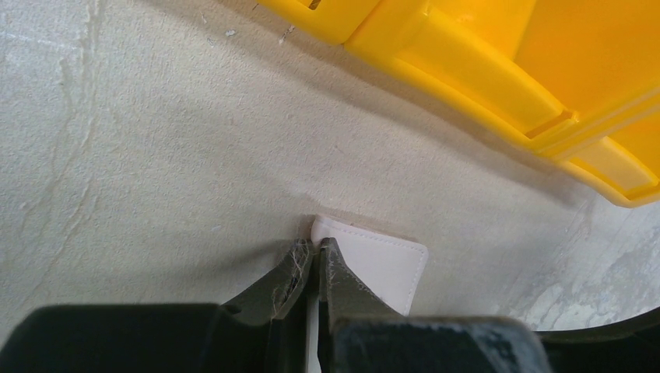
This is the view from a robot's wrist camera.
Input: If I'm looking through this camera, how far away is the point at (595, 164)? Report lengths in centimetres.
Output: 18.4cm
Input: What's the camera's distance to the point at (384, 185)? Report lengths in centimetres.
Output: 17.2cm
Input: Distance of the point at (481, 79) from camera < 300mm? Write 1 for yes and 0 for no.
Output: 1
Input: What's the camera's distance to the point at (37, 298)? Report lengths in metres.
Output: 0.118m
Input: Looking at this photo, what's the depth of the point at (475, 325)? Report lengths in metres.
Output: 0.032m
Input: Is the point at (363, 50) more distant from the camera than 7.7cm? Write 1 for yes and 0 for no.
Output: 1
